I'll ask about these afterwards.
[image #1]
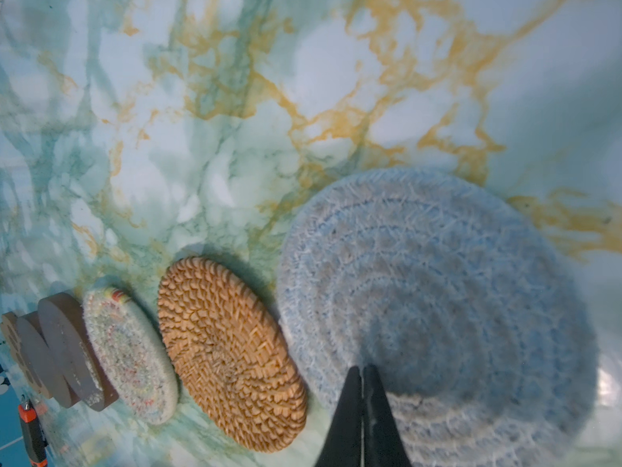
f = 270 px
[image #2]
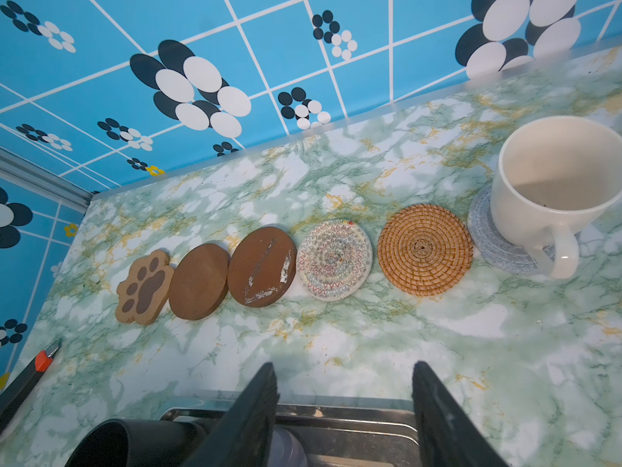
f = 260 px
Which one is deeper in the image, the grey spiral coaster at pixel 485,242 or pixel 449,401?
The grey spiral coaster at pixel 485,242.
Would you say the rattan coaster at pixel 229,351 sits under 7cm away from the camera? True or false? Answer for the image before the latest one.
False.
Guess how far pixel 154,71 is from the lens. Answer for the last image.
44.0cm.
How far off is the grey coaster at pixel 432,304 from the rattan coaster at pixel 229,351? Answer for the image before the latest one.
11.2cm.
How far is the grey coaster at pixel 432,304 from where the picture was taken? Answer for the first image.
7.5cm.
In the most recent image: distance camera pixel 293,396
30.2cm.
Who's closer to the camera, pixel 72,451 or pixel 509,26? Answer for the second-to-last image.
Pixel 509,26.
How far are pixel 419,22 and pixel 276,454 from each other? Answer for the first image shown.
20.3cm.
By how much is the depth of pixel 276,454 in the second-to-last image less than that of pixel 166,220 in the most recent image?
37.3cm.
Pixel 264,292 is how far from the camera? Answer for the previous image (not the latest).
12.8cm.
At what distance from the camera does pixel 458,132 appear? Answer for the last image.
33.4cm.
